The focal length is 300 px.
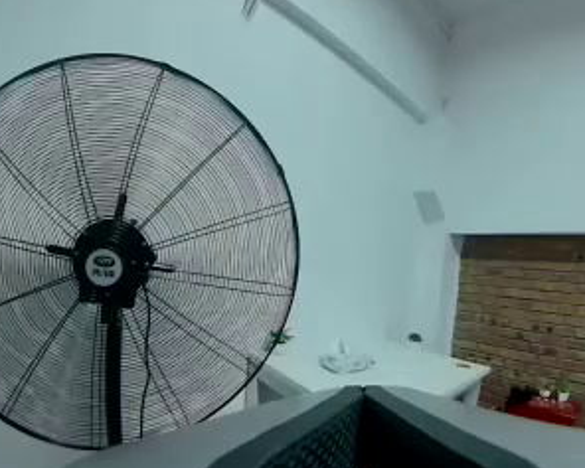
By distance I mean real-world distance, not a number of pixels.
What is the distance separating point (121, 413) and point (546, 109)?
2.117 metres

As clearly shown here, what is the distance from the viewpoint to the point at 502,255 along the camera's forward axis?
4.681 ft

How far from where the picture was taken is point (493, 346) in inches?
53.92

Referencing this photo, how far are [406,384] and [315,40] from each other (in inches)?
54.10

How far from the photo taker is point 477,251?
61.67 inches

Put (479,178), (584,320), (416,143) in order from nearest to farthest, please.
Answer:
(584,320), (479,178), (416,143)

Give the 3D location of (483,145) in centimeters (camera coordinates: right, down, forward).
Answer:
(107.6, -53.1, 145.7)

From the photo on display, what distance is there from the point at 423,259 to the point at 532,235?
25.31 inches

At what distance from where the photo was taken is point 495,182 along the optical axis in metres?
1.377

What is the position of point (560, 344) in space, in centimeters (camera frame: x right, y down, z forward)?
(132.5, 56.7, 107.0)

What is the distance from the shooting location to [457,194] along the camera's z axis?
5.057ft

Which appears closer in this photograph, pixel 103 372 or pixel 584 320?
pixel 103 372

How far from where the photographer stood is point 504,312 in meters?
1.356

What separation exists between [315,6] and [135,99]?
0.985m

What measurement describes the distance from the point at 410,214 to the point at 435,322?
0.649 m

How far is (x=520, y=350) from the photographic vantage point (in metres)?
1.234

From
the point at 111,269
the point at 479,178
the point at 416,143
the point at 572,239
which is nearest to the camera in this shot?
the point at 111,269

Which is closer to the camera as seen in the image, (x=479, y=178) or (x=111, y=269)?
(x=111, y=269)

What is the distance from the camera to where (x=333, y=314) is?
1258mm

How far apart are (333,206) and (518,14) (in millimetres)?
1830

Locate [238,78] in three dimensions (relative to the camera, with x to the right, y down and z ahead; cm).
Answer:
(-20.2, -54.0, 99.0)

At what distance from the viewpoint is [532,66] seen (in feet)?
4.122
